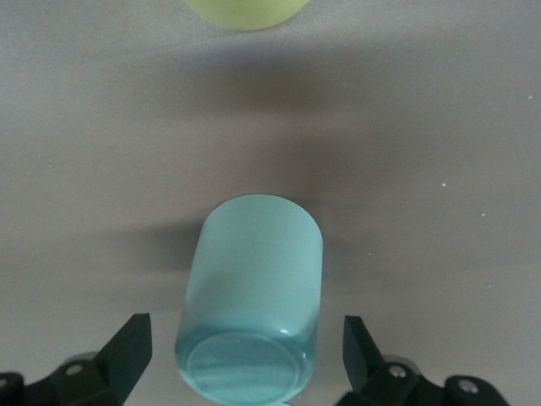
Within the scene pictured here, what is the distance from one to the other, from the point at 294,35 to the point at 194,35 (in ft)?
0.149

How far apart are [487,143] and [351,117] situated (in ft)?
0.235

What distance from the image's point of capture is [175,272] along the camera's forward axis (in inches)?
8.30

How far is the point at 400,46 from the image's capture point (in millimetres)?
147

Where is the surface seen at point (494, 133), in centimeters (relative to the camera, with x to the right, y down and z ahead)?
(11.2, -3.6, 16.3)

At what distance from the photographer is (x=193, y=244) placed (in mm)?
201

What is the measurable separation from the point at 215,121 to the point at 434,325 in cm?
19.7

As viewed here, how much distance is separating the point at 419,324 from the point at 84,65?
0.827ft

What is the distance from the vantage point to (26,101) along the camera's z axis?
0.540 ft

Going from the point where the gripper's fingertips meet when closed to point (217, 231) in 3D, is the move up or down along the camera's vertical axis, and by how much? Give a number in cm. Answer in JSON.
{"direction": "up", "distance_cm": 4.6}

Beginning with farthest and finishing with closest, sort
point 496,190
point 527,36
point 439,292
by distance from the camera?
point 439,292 > point 496,190 > point 527,36

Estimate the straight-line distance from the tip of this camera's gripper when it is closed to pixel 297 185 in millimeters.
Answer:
76

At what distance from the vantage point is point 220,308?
0.121 m

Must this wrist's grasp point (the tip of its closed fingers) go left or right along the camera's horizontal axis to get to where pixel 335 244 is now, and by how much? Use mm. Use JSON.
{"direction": "right", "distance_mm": 48}

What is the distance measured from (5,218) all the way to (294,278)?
18.3cm

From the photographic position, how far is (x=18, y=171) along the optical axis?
183mm

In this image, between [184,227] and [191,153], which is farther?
[184,227]

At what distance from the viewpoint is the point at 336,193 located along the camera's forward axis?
0.182 metres

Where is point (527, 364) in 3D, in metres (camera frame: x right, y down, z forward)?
(0.186, 0.116, 0.237)

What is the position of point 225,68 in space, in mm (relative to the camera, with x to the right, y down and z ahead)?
(-22, -64, 155)

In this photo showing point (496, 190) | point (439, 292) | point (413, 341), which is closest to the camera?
point (496, 190)

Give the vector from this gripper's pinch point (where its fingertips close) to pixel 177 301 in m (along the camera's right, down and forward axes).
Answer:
(-0.054, 0.006, 0.058)

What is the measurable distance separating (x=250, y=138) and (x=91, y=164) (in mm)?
90

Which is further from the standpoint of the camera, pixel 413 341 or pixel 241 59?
pixel 413 341

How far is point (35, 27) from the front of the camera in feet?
0.490

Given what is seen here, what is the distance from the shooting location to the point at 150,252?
0.204 metres

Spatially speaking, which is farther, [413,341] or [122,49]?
[413,341]
